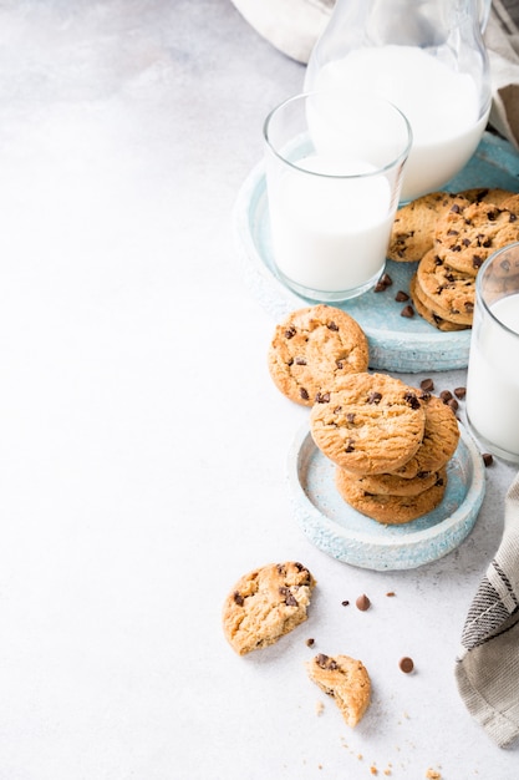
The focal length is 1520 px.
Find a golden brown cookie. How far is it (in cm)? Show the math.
Position in the image: (369, 424)
Edge pixels: (311, 432), (425, 415)
Apparent span = √((425 − 311)² + (432 − 415)²) = 115 px
Real span ≈ 5.8 cm
Depth = focal length × real span ÷ apparent span = 1520 × 5.8 ÷ 115 = 76.7 cm
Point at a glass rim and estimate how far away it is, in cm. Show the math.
Position in the image: (339, 175)
Edge pixels: (263, 126), (412, 143)
Apparent span = √((412 − 263)² + (143 − 126)²) = 150 px
Real span ≈ 8.4 cm
Depth = focal length × real span ÷ apparent span = 1520 × 8.4 ÷ 150 = 85.1 cm
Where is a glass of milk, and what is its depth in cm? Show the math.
Position in the image: (334, 190)
Edge pixels: (324, 299), (336, 97)
Apparent span = √((336 − 324)² + (299 − 97)²) = 202 px
Real span ≈ 11.7 cm
Depth = focal length × real span ÷ apparent span = 1520 × 11.7 ÷ 202 = 88.0 cm
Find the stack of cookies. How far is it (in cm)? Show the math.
Position in the image: (386, 445)
Edge pixels: (342, 384), (431, 510)
Apparent span = √((431 − 342)² + (510 − 384)²) = 154 px
Real span ≈ 7.8 cm
Depth = focal length × real span ÷ apparent span = 1520 × 7.8 ÷ 154 = 77.0 cm
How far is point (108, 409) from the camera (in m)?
0.856
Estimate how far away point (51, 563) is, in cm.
78.9
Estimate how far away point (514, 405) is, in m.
0.791
